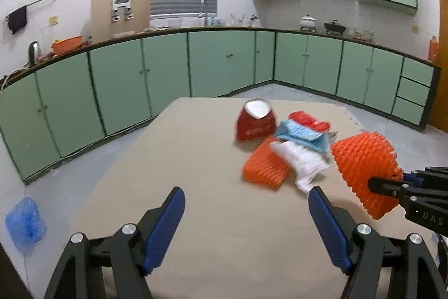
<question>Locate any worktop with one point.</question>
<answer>(x=181, y=160)</answer>
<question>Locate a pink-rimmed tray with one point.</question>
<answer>I can't spot any pink-rimmed tray.</answer>
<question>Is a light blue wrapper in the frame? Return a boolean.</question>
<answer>true</answer>
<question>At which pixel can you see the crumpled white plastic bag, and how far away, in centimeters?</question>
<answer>(x=305, y=163), 30.0cm</answer>
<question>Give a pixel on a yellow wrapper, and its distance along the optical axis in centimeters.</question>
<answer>This image doesn't seem to have a yellow wrapper in it.</answer>
